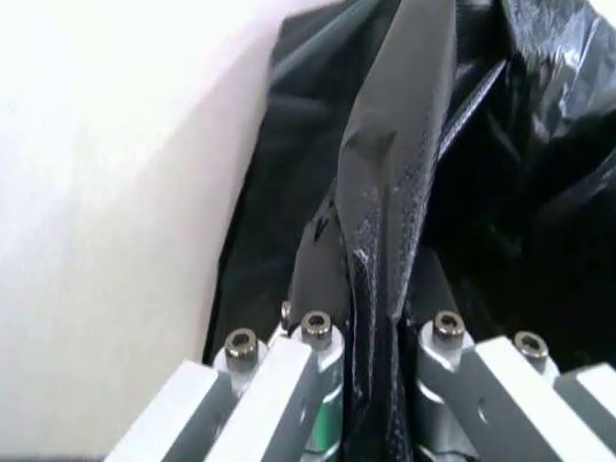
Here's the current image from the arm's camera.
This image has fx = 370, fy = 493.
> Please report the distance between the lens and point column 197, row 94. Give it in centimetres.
The depth is 32.7 centimeters.
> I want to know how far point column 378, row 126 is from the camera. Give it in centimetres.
Maybe 11.6 centimeters.
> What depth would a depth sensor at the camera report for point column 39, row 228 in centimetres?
Maybe 33.3 centimeters.
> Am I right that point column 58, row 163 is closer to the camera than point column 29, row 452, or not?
Yes
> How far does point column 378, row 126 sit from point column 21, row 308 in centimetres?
Just about 38.3 centimeters.
